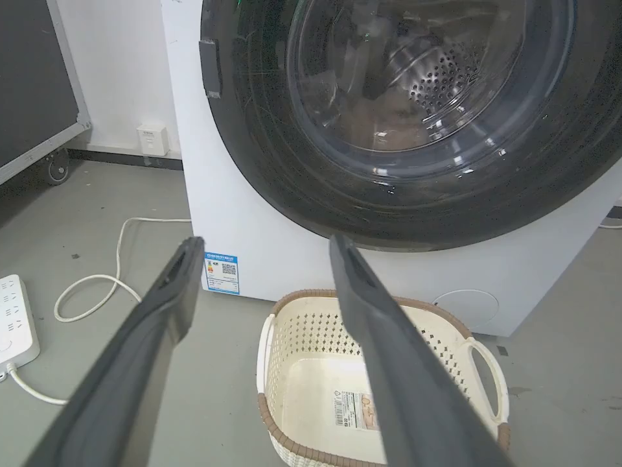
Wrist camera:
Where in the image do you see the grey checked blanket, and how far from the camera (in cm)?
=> not visible
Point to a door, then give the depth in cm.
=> x=260, y=161, 43.0 centimetres
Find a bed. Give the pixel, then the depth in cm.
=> not visible
